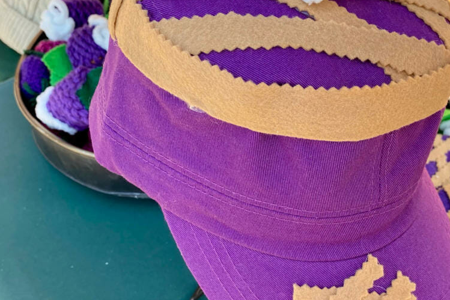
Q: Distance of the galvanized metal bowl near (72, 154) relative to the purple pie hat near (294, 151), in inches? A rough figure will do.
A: Approximately 10in.
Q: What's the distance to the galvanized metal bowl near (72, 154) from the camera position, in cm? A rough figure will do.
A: Roughly 53cm.
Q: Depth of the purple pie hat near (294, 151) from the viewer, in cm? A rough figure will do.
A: Its depth is about 34cm.
